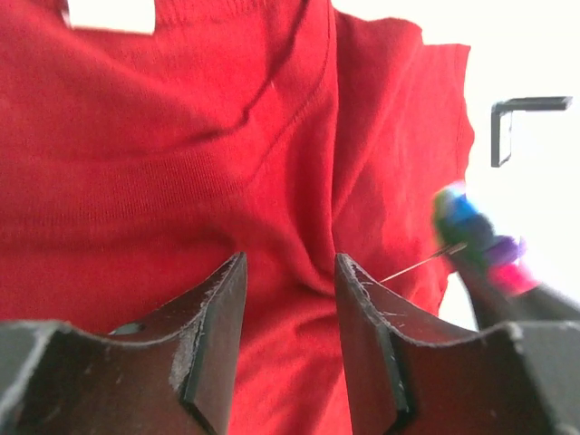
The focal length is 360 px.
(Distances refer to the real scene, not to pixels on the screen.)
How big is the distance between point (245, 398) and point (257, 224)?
8.0 centimetres

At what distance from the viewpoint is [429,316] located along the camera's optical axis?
8.4 centimetres

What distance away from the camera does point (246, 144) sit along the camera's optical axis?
0.14 m

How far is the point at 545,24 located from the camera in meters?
0.56

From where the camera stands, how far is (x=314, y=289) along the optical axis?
6.98 inches

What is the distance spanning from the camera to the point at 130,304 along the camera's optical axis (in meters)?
0.11

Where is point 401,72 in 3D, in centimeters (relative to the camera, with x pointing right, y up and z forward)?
(5.2, 7.1, 16.9)

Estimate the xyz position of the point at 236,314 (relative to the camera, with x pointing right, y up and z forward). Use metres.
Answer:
(-0.020, -0.033, 0.125)

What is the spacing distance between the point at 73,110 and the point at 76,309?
57mm

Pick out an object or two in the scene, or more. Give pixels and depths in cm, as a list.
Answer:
- garment (181, 163): 12.1 cm

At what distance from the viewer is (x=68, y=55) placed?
0.309 ft

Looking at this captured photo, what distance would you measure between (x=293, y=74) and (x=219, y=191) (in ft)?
0.21

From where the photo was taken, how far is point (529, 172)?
62.1cm

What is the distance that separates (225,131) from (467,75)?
0.31 metres

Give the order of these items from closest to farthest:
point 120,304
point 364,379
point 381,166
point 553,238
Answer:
point 364,379, point 120,304, point 381,166, point 553,238

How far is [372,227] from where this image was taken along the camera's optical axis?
22.7 cm

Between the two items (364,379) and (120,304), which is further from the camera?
(120,304)
